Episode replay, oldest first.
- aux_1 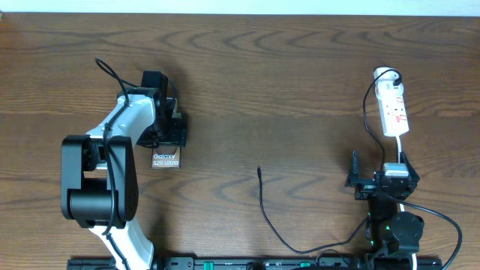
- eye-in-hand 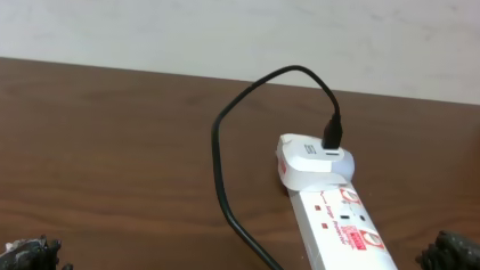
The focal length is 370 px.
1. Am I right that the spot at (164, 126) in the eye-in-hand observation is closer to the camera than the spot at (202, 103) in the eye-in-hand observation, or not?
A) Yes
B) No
A
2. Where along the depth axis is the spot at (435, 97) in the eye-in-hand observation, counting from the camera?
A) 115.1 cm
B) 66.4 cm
B
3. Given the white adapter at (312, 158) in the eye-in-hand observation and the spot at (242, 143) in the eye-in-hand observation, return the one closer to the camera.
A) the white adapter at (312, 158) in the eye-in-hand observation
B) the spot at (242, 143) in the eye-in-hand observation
A
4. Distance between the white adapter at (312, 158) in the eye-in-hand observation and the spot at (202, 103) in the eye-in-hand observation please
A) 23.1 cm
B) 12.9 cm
A
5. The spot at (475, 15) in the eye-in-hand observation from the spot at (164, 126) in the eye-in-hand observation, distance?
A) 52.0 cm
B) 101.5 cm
A
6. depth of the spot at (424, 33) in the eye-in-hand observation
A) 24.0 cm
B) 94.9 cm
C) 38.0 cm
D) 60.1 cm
D
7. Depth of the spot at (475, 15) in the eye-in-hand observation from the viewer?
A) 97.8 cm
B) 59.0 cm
B
